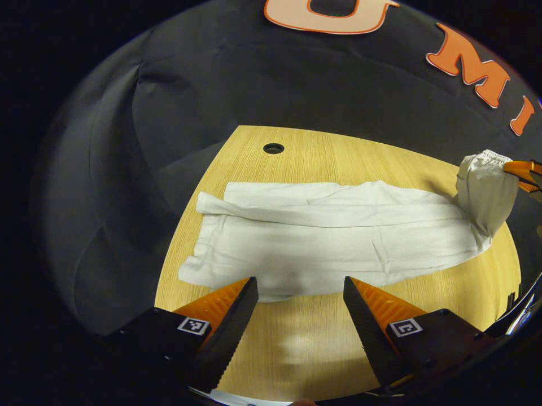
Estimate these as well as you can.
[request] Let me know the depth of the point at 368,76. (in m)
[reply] 0.318
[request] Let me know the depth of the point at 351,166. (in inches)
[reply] 16.9
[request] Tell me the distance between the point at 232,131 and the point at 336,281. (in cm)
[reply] 58.1
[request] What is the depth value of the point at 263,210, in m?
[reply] 0.311
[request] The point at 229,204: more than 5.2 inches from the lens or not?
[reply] Yes
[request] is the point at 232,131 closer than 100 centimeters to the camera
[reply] Yes
